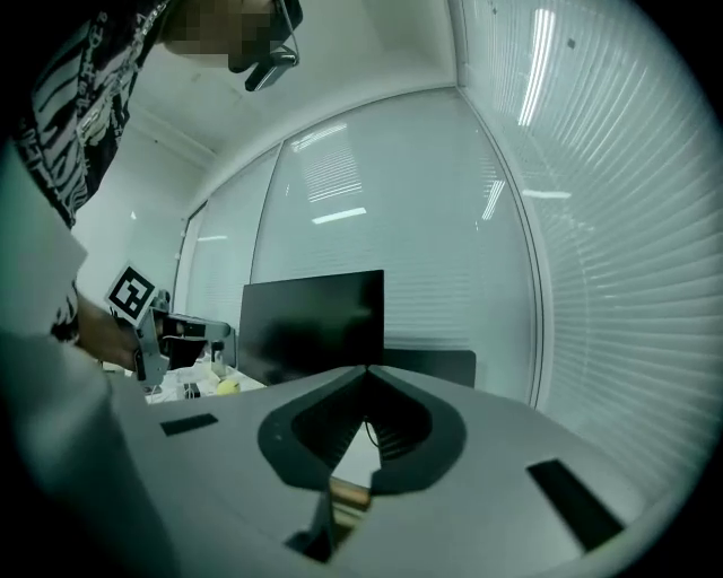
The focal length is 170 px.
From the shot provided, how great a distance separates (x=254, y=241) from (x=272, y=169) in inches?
21.55

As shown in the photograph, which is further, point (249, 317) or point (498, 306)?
point (249, 317)

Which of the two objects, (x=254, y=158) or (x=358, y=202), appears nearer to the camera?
(x=358, y=202)

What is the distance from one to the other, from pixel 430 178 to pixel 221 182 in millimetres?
2073

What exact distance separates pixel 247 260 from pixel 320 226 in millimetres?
548

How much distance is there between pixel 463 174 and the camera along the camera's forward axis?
51.9 cm

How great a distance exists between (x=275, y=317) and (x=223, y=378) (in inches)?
20.94

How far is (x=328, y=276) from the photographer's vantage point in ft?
1.510

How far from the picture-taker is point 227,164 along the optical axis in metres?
1.247

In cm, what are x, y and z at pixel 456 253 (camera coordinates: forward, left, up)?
(50.3, -29.7, 10.4)

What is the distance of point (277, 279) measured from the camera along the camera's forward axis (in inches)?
30.57

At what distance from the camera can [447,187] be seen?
53.7 cm

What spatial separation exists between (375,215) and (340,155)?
457 millimetres

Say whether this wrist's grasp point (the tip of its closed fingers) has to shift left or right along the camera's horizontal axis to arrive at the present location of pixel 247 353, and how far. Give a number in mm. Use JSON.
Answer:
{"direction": "left", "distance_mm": 447}

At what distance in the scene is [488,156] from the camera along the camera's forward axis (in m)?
0.486

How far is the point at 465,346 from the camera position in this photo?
17.94 inches

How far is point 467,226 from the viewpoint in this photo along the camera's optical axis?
499mm

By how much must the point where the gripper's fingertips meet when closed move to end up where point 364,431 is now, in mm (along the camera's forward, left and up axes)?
(316, -6, -390)

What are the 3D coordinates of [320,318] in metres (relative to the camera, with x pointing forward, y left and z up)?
(0.443, 0.119, -0.089)

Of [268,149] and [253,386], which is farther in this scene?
[268,149]

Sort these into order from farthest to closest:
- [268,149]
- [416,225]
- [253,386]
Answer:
[268,149]
[253,386]
[416,225]

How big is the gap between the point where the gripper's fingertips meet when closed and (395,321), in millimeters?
461

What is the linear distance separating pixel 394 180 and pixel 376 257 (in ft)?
1.108

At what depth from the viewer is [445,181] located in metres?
0.542

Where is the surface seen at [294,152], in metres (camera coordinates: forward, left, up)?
(0.928, 0.473, 0.897)

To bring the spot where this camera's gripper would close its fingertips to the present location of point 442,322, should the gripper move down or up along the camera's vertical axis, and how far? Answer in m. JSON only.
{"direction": "down", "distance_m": 0.060}

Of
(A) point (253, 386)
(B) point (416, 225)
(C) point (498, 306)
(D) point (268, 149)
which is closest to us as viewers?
(C) point (498, 306)
